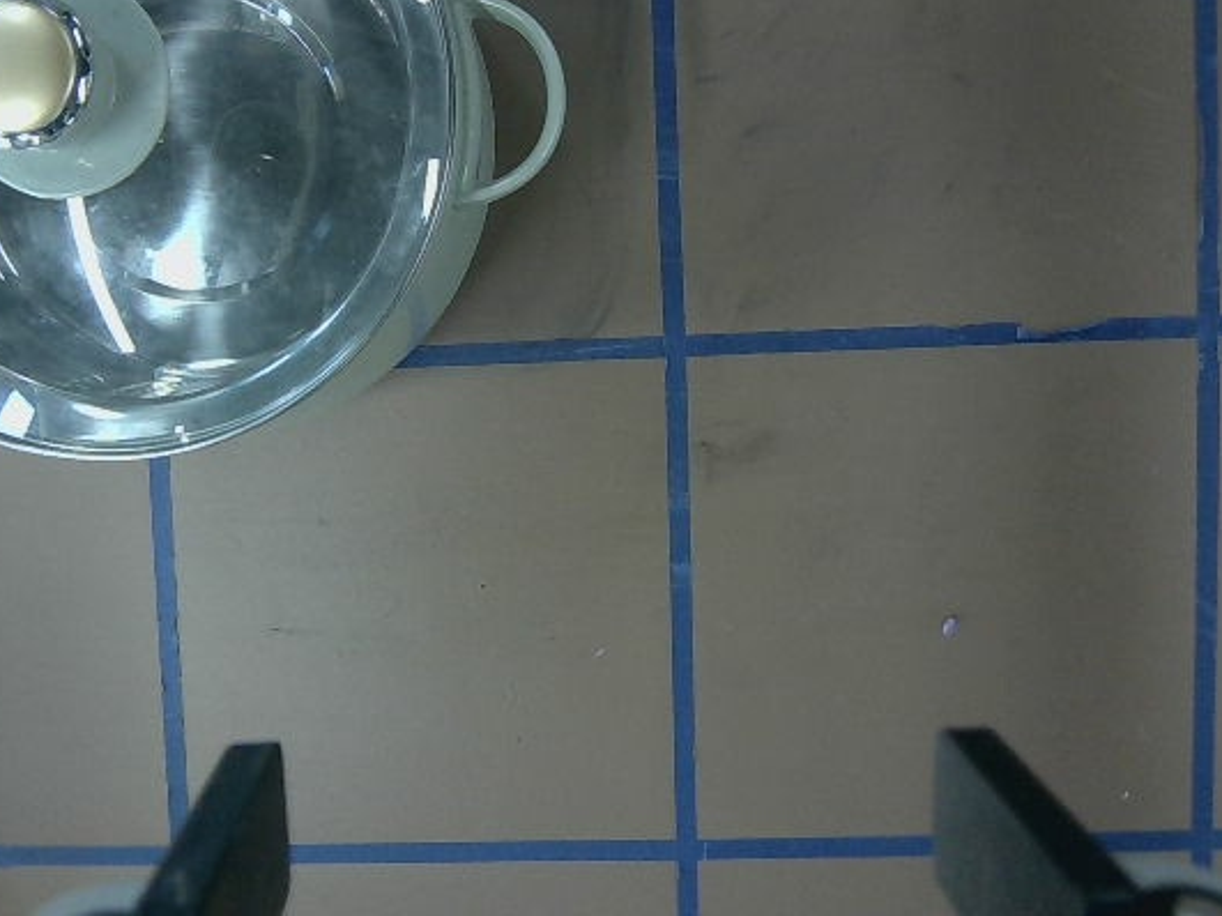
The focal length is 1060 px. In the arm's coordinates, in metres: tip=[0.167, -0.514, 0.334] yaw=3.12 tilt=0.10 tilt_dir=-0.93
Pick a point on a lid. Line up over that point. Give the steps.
Lid: pixel (116, 132)
Going straight down, the gripper lands at: (596, 476)
Offset right in the image ≈ -0.143 m
Offset up in the image ≈ 0.129 m
Image right, in the arm's axes = (cos(yaw), sin(yaw)) = (cos(3.12), sin(3.12)) = (-1.000, 0.022)
Image up, in the arm's axes = (-sin(yaw), cos(yaw)) = (-0.022, -1.000)
Move = offset right · image right + offset up · image up = -0.143 · (-1.000, 0.022) + 0.129 · (-0.022, -1.000) = (0.140, -0.132) m
Goal = tip + move = (0.167, -0.514) + (0.140, -0.132) = (0.307, -0.646) m
Distance to move = √(0.140² + (-0.132)²) = 0.192 m
Already lined up (within 0.02 m)? 0.192 ≥ 0.02, so no
